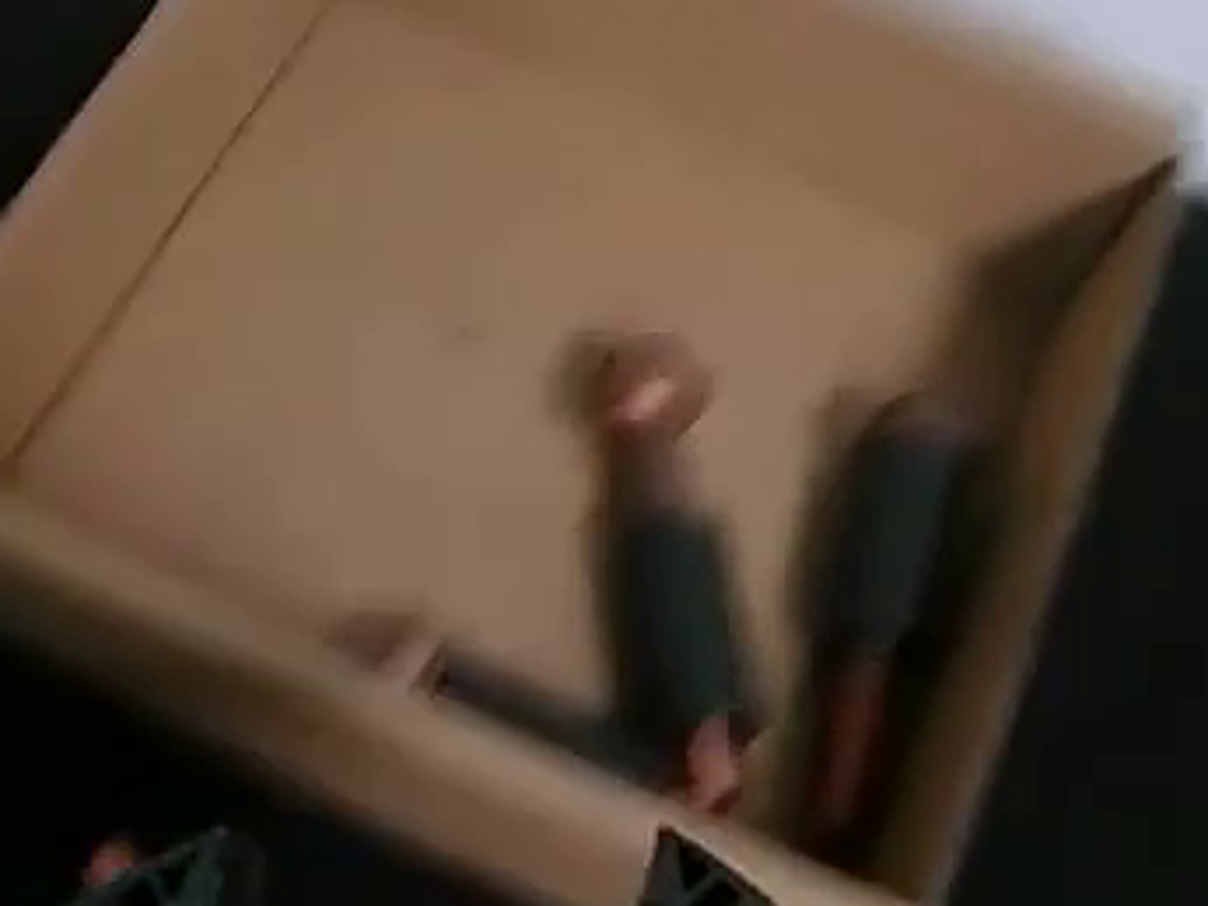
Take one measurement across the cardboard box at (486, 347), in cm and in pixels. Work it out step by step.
Physical size ≈ 15.9 cm
Edges: (50, 155), (1046, 593)
Size in pixels = √((1046 - 50)² + (593 - 155)²) = 1088 px
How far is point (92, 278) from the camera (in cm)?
25.1
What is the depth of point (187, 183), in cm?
27.1
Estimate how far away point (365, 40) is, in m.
0.296
